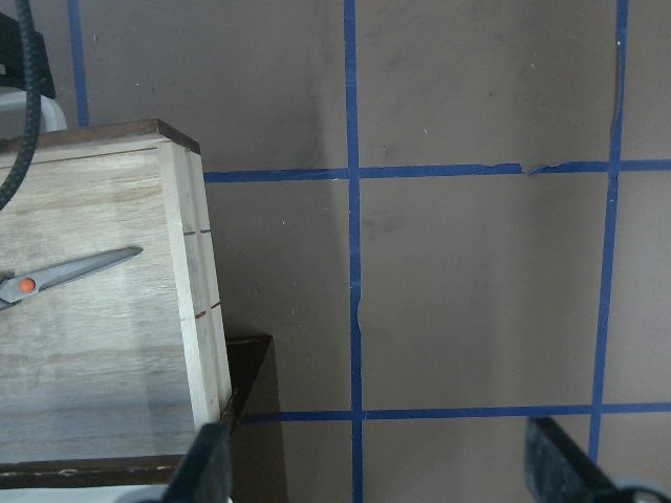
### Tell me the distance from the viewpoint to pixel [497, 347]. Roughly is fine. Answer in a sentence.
In camera coordinates, pixel [497, 347] has a depth of 47cm.

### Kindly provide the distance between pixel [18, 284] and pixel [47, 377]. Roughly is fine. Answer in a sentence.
The distance of pixel [18, 284] from pixel [47, 377] is about 7cm.

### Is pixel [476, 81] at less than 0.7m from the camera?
yes

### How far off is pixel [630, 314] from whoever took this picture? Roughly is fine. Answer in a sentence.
In this image, the depth of pixel [630, 314] is roughly 46cm.

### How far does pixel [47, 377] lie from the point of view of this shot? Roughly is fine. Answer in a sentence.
The distance from the camera to pixel [47, 377] is 35cm.

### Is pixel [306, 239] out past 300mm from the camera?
yes

